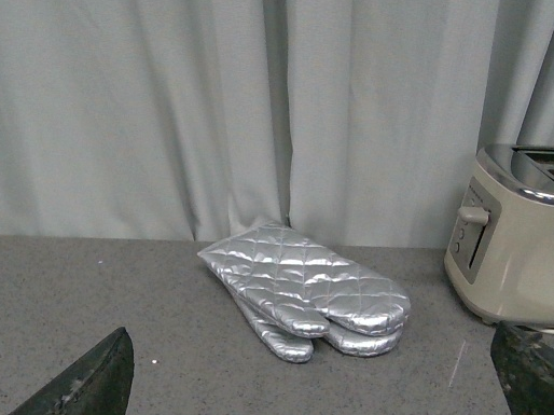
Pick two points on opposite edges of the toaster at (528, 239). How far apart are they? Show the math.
Actual size ~ 23.5 cm
Edges: (528, 147), (528, 326)
Apparent size = 326 - 147 = 179 px
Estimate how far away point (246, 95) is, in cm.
56.1
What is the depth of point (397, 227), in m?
0.69
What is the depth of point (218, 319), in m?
0.54
